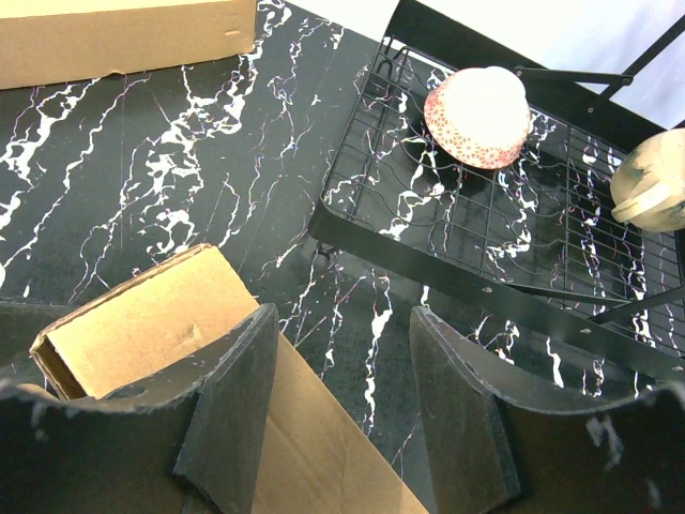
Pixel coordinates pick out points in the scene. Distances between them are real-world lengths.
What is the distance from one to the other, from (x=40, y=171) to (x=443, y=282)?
1.106 feet

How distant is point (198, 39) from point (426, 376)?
40.3 centimetres

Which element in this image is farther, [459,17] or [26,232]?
[459,17]

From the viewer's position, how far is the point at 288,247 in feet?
1.197

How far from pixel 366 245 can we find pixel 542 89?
12.07 inches

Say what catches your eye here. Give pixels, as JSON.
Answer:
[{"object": "black wire tray", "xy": [514, 247]}]

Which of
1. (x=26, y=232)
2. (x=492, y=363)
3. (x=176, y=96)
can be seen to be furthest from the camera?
(x=176, y=96)

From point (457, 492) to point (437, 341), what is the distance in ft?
0.114

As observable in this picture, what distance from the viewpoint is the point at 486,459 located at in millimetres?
70

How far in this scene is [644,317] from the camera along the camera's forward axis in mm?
449

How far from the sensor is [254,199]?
0.375m

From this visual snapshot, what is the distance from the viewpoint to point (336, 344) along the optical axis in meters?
0.343

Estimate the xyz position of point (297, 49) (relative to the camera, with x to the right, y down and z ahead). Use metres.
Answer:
(-0.056, -0.236, 0.465)

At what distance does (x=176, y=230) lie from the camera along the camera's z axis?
13.50 inches

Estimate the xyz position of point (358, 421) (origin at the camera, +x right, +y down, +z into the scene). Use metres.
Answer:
(0.009, 0.123, 0.323)

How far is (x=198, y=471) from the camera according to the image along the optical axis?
0.072 meters

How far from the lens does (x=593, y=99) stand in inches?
18.23

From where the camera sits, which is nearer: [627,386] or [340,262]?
[340,262]
